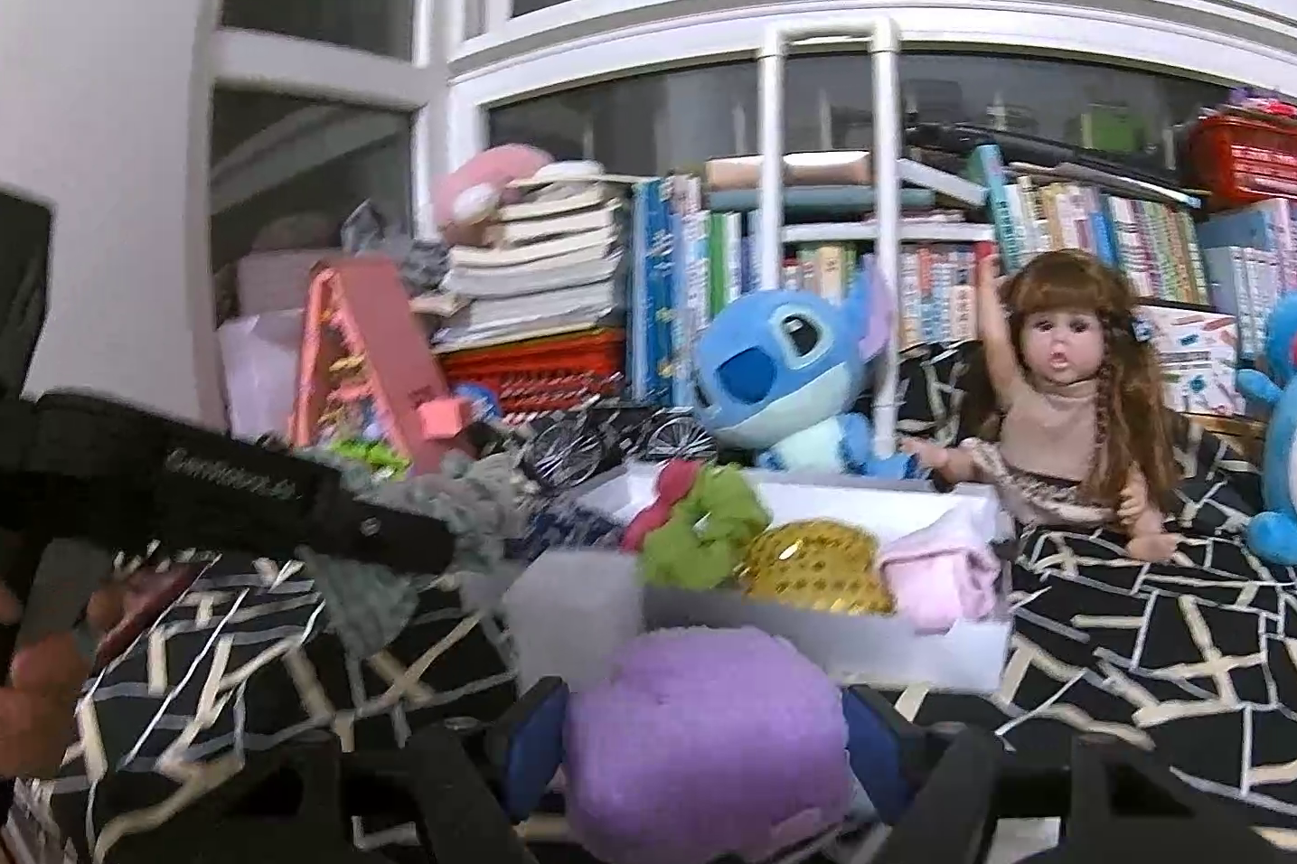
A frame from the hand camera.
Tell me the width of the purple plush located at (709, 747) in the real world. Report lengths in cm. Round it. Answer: 6 cm.
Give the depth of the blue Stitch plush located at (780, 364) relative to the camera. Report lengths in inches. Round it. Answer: 20 in.
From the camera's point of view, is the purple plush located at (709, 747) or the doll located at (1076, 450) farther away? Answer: The doll.
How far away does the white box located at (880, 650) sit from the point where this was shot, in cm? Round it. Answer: 30 cm.
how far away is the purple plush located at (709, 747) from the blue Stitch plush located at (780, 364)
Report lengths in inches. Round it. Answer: 16 in.
